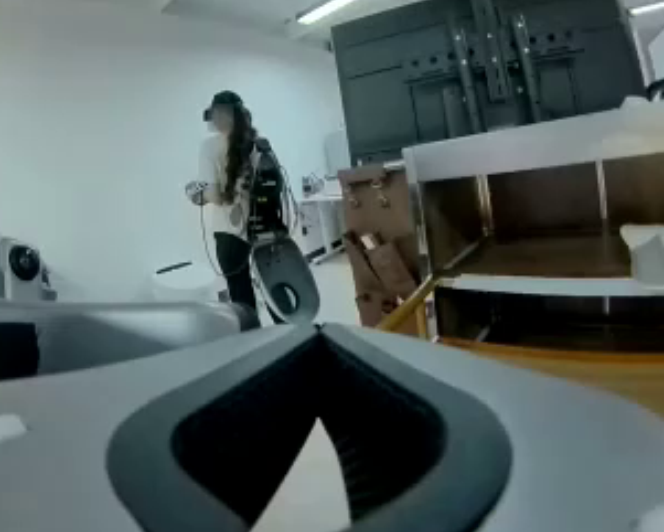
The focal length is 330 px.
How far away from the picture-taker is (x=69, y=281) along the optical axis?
7.141 ft

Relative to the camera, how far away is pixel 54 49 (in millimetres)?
1742

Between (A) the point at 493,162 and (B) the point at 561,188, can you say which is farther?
(B) the point at 561,188

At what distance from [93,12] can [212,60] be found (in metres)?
1.215

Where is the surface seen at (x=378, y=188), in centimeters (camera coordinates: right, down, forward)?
(11.5, -18.6, 80.6)

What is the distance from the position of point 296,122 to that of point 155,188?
180.3cm

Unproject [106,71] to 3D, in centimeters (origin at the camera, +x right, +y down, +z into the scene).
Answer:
(-187.7, -146.0, 207.9)

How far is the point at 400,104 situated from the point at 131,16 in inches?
106.43

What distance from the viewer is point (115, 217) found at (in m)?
2.372

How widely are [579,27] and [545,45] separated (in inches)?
5.75

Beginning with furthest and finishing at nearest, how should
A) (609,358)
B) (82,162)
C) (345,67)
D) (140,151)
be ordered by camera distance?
(140,151) → (82,162) → (345,67) → (609,358)

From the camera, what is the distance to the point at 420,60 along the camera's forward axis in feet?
3.401

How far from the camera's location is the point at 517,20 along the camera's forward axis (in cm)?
82.6

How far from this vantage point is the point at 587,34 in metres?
0.841

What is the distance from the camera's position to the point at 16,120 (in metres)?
1.698

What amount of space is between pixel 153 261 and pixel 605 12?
3.242m

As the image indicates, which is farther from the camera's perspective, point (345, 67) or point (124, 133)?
point (124, 133)

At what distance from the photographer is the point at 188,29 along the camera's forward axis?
248.6 centimetres

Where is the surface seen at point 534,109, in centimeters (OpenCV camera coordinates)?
(68.2, -47.2, 91.9)

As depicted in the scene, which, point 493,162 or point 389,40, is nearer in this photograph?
point 493,162

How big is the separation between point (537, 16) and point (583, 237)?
0.807 meters

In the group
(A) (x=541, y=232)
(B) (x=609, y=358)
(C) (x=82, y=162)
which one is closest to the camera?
(B) (x=609, y=358)

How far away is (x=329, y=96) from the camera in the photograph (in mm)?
3922
